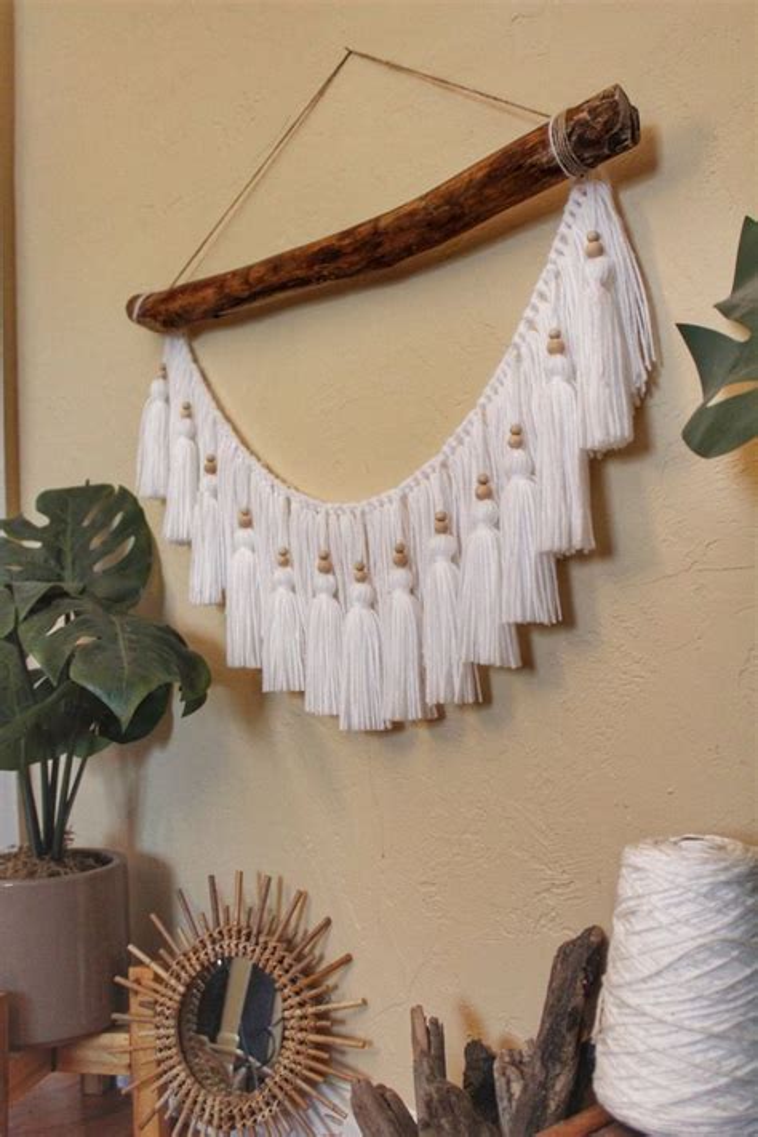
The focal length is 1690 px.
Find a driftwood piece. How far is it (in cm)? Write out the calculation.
Position in the image: (405, 221)
Endpoints: (146, 327), (635, 120)
Apparent span = sqrt((635 - 146)^2 + (327 - 120)^2) = 531 px
Real span: about 48.3 cm
Distance = focal length * real span / apparent span = 1690 * 48.3 / 531 = 153.7 cm
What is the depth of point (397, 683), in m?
1.552
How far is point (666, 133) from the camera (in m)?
1.438
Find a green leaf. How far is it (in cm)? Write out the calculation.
Position in the image: (114, 654)
Endpoints: (23, 624), (207, 688)
Apparent span = sqrt((207 - 23)^2 + (688 - 624)^2) = 195 px
Real span: about 18.0 cm
Distance = focal length * real span / apparent span = 1690 * 18.0 / 195 = 156.0 cm
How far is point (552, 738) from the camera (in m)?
1.498
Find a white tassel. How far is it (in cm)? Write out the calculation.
Position in the image: (562, 461)
Endpoints: (554, 328), (566, 552)
Apparent span = sqrt((566 - 554)^2 + (552 - 328)^2) = 224 px
Real span: about 19.2 cm
Distance = focal length * real span / apparent span = 1690 * 19.2 / 224 = 144.9 cm
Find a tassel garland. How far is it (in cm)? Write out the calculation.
Position in the image: (421, 523)
Endpoints: (229, 638), (651, 336)
Apparent span = sqrt((651 - 229)^2 + (638 - 336)^2) = 519 px
Real span: about 47.3 cm
Distance = focal length * real span / apparent span = 1690 * 47.3 / 519 = 154.0 cm
